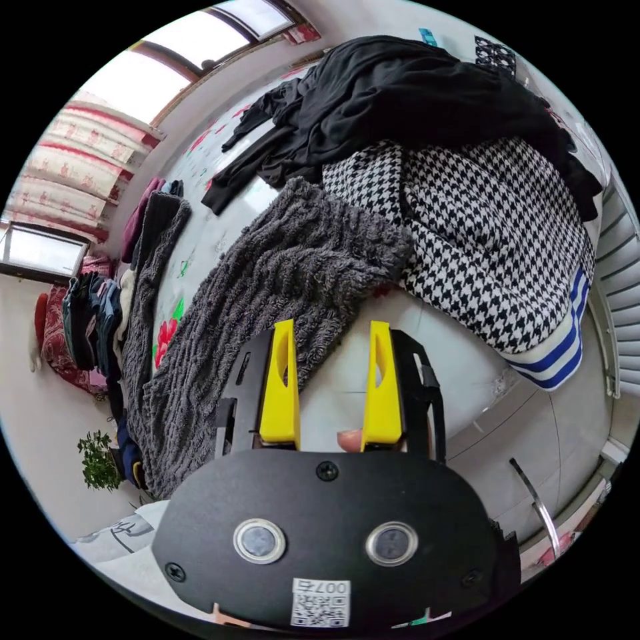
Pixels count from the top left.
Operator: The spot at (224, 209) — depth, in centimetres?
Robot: about 33.1 centimetres
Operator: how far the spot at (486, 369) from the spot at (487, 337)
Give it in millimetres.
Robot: about 48 millimetres
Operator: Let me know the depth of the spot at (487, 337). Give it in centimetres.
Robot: about 12.4 centimetres
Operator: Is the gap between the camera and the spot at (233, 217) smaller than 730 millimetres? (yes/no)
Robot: yes
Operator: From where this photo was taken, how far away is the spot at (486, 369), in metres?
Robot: about 0.144 metres
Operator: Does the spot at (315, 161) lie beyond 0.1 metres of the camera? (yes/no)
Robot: yes
